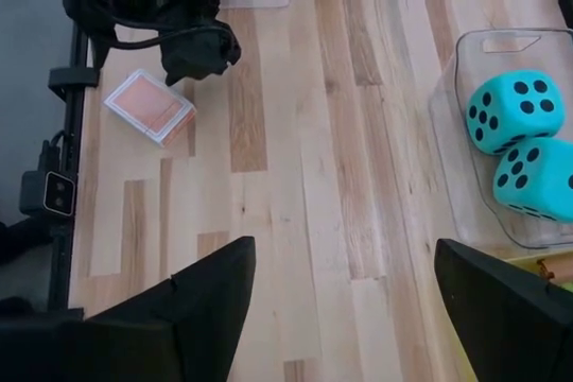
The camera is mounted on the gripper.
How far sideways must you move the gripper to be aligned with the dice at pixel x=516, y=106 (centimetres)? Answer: 22.3 cm right.
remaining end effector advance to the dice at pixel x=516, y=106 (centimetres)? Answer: 31.4 cm.
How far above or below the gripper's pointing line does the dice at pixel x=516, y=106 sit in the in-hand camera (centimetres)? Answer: 1.1 cm up.
